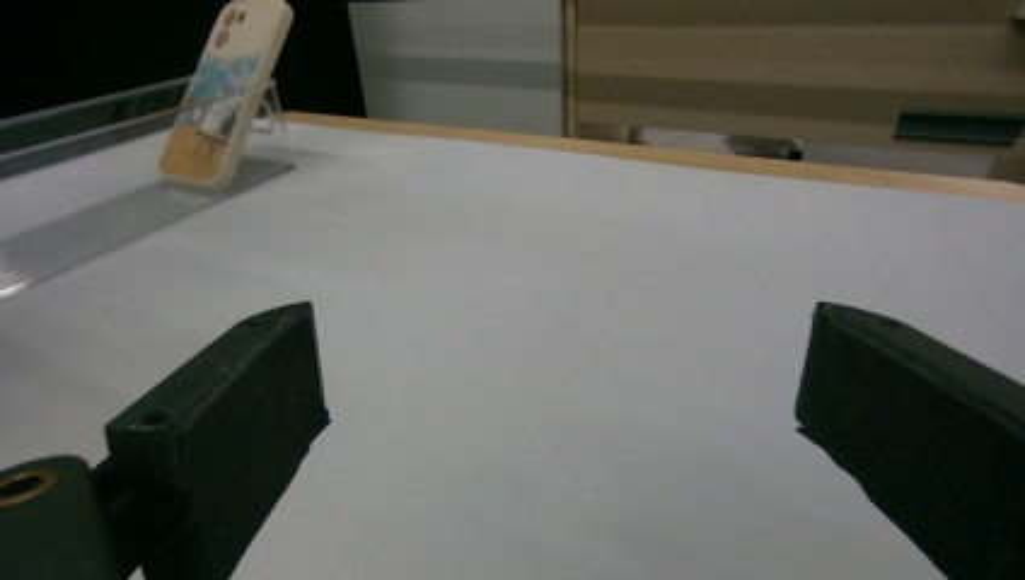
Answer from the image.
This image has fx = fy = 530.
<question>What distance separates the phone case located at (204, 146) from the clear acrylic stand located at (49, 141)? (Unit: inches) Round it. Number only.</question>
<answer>4</answer>
